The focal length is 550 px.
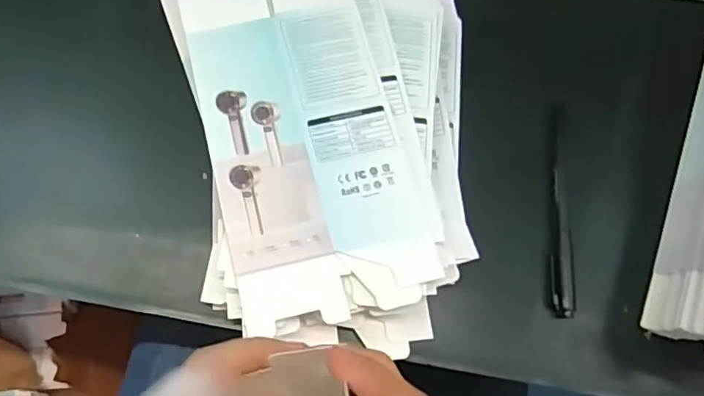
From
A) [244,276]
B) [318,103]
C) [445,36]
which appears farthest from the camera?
[445,36]

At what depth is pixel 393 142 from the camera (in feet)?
1.126

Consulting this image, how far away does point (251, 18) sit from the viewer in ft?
1.165

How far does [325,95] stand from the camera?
13.59 inches

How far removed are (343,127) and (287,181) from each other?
0.050 meters

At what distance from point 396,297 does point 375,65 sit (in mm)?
146

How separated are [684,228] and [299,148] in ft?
0.823

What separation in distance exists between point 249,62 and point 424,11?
127 millimetres

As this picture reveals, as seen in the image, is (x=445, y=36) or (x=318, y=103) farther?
(x=445, y=36)

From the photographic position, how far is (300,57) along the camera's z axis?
13.77 inches

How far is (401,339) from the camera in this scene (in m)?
0.348

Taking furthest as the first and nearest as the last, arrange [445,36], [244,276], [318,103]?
[445,36], [318,103], [244,276]

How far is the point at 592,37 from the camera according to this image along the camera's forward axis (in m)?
0.437

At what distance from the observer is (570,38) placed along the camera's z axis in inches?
17.23

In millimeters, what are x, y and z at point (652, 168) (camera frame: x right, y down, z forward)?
(209, -22, 417)

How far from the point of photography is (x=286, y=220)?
319 mm

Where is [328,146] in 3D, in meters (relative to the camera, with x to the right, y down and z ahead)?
(-0.016, -0.031, 0.334)

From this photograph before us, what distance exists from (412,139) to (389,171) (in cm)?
2.7

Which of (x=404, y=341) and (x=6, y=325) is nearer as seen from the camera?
(x=404, y=341)

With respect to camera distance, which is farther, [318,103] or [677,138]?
[677,138]

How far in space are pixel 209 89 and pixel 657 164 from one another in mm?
319

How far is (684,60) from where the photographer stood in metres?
0.445

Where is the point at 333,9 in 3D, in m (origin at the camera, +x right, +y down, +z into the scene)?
(-0.014, -0.126, 0.363)
